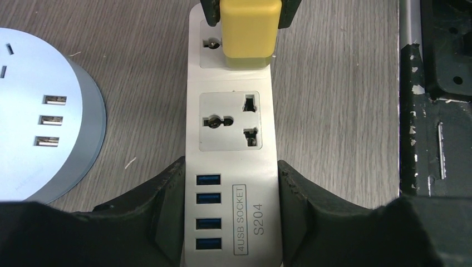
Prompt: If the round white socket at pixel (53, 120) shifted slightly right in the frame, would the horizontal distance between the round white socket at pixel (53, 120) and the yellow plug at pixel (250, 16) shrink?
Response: Yes

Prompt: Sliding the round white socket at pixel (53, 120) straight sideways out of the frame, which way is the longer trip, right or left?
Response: Right

